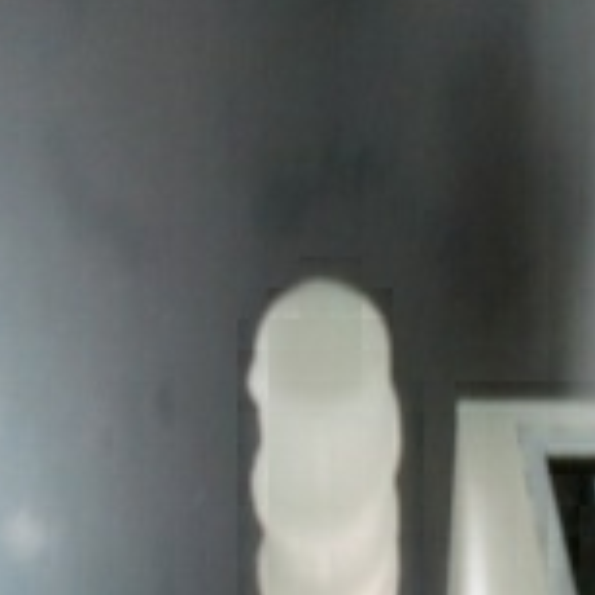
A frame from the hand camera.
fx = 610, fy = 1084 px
which one closer to camera, the point at 558,52 or the point at 91,386? Answer in a sentence.
That's the point at 558,52.
which one closer to camera, the point at 99,204 or the point at 33,523? Answer in a sentence.
That's the point at 99,204.
Work out how far the point at 429,386 is from the point at 558,52. Tell me briefly.
Estimated: 0.044 meters.
How far away does the point at 429,386 sit from the point where this was shot? Tell me briefly.
Close to 0.127 meters.
How far off is the point at 33,523 from the point at 208,289? Tell me briefly.
Approximately 0.057 meters.
Given 0.07 meters, is the point at 208,289 nearer the camera than that? Yes or no?
No
Check: the point at 196,472 nearer than 0.065 meters to camera? Yes or no?
No
What distance is there between the point at 91,386 and the point at 99,204? Answer in a sentence.
The distance is about 0.025 meters.
